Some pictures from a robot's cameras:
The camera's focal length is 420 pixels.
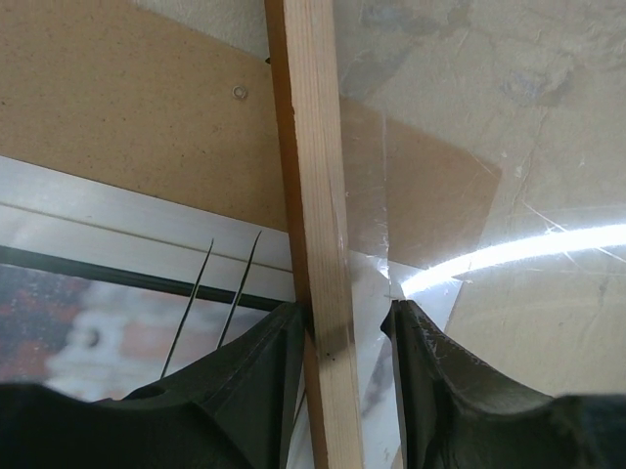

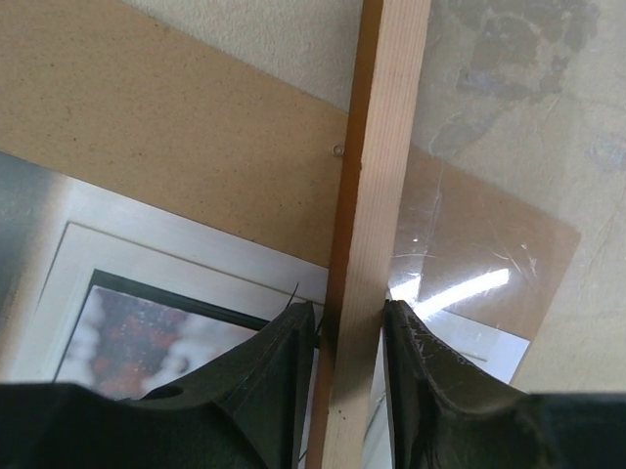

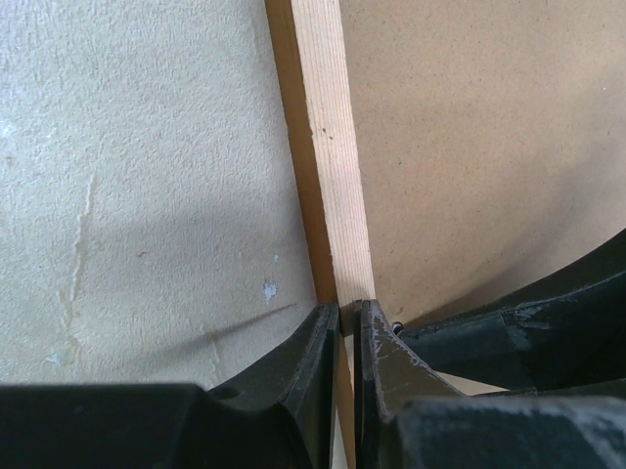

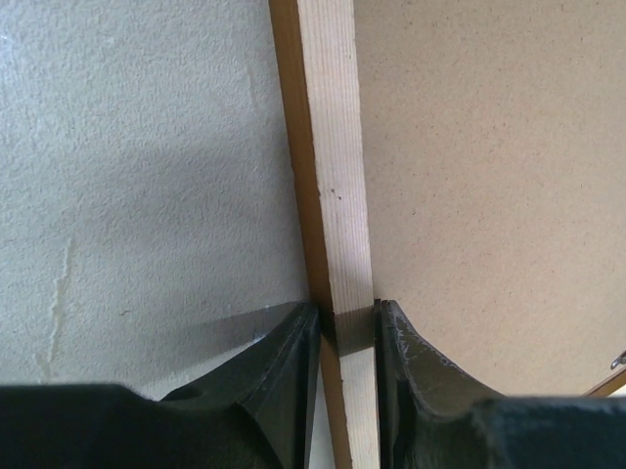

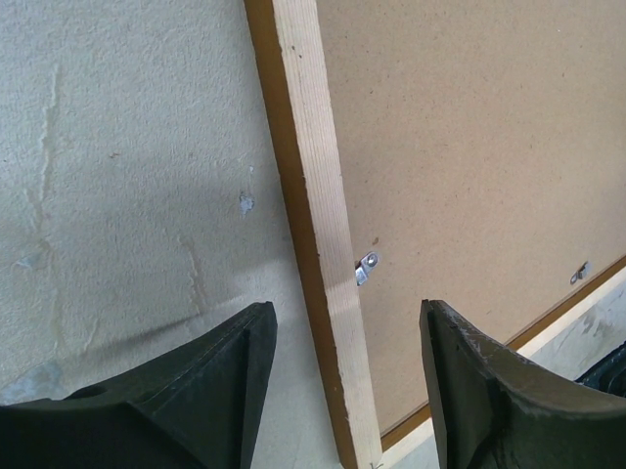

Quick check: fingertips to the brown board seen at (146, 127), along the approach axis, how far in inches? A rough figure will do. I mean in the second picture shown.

around 1 in

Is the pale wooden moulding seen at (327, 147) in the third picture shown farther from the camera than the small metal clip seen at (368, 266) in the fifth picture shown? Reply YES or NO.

NO

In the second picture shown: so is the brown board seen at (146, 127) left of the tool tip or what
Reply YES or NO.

YES

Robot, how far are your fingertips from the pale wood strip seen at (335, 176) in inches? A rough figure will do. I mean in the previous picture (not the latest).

around 2 in

